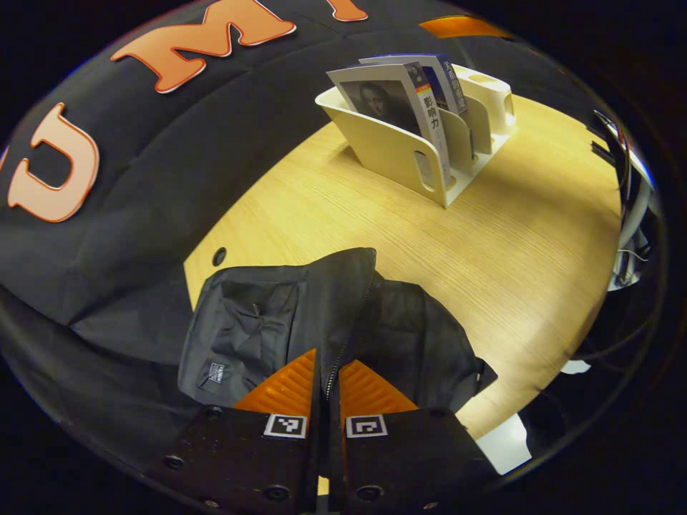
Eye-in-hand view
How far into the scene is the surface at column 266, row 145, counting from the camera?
It's 51.6 centimeters away.

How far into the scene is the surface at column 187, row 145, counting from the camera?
It's 37.7 centimeters away.

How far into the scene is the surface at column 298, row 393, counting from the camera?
It's 8.5 centimeters away.

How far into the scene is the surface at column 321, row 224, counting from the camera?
It's 41.5 centimeters away.

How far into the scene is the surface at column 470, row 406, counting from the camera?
It's 19.3 centimeters away.

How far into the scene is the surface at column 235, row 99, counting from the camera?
It's 36.4 centimeters away.

